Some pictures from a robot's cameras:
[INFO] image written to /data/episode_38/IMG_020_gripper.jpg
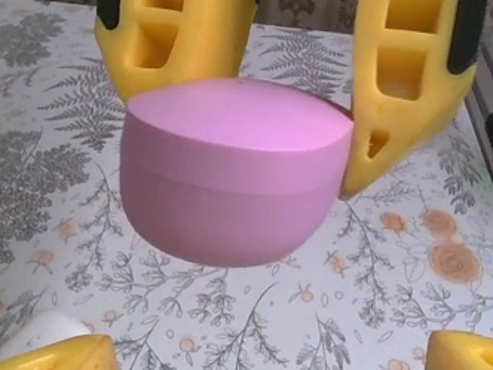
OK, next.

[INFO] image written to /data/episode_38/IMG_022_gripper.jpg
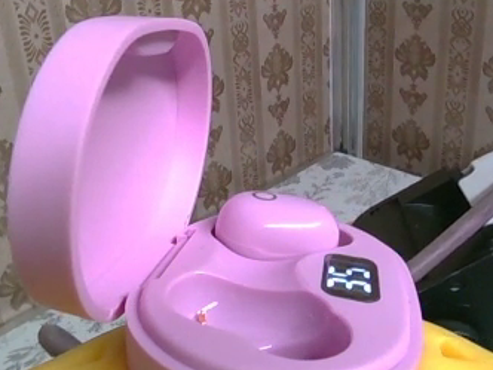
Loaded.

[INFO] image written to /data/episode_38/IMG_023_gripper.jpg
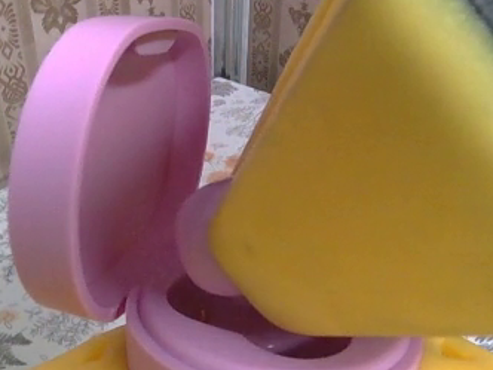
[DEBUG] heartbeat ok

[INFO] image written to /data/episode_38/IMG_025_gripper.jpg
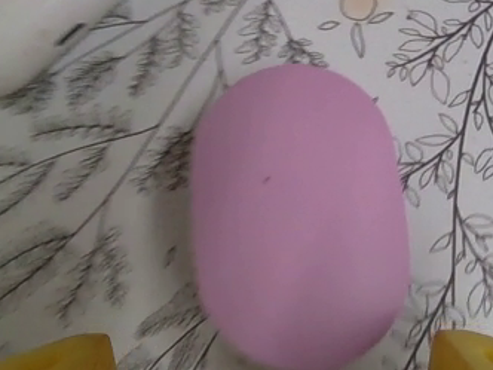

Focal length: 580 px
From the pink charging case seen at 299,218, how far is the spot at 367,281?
1.6 cm
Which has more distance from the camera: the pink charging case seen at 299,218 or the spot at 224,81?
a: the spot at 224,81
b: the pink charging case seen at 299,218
a
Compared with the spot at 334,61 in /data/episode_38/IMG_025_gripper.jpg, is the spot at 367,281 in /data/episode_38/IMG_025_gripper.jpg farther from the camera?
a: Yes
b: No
b
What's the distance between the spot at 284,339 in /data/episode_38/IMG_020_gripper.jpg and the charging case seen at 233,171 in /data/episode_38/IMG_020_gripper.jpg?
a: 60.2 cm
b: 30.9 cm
b
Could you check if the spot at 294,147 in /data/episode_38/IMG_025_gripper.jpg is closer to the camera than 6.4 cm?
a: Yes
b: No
b
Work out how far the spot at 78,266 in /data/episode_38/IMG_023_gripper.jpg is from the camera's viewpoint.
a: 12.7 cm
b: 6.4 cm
b
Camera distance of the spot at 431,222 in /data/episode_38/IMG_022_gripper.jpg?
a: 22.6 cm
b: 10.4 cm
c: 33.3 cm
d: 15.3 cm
a
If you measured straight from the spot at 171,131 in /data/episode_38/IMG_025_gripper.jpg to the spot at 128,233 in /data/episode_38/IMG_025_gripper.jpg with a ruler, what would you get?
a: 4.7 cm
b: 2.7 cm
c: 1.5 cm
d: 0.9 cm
b
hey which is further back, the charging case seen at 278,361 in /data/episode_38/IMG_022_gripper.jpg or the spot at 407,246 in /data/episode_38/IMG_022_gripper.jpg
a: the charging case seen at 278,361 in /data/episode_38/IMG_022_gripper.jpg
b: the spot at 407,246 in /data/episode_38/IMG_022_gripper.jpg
b
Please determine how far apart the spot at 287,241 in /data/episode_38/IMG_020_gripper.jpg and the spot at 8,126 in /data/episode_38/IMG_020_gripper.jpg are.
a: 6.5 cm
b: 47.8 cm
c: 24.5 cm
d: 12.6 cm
b
